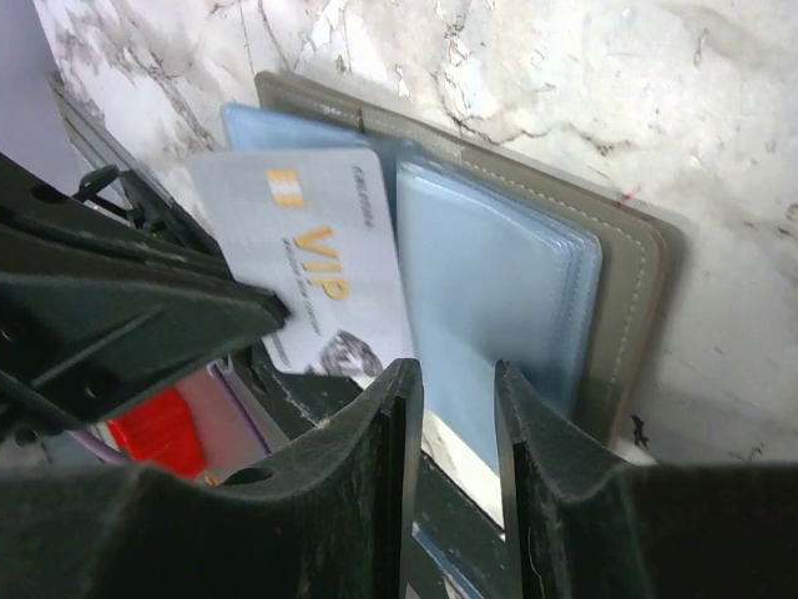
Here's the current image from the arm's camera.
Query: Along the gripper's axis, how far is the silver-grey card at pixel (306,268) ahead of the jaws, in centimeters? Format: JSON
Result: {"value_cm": 3.2}
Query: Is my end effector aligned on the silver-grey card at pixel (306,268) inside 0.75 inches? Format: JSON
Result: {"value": false}
